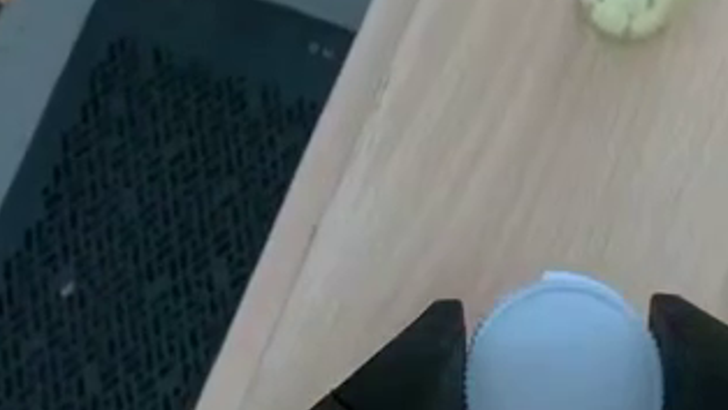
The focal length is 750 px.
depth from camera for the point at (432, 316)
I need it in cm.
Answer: Approximately 9.9 cm.
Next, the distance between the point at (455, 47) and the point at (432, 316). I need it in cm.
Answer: About 8.9 cm.
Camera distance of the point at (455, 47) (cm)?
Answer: Somewhere near 17.2 cm.
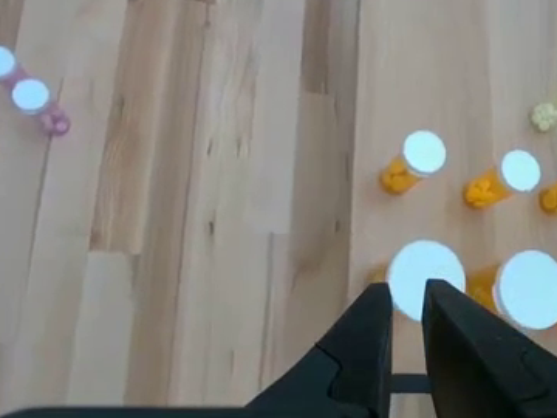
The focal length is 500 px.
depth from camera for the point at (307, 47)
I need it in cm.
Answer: Approximately 53.1 cm.
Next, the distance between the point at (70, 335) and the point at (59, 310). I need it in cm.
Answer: About 2.3 cm.
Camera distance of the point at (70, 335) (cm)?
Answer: Somewhere near 44.8 cm.
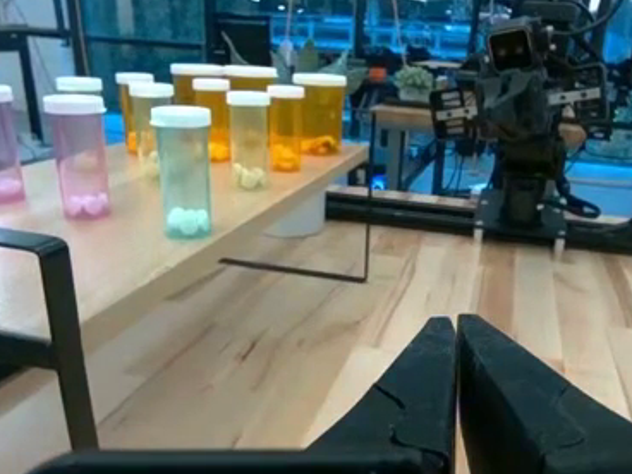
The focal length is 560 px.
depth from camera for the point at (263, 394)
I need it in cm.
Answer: Approximately 40.9 cm.
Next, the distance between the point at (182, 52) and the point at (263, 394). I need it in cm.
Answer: About 415.6 cm.
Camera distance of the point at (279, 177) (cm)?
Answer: Somewhere near 40.9 cm.
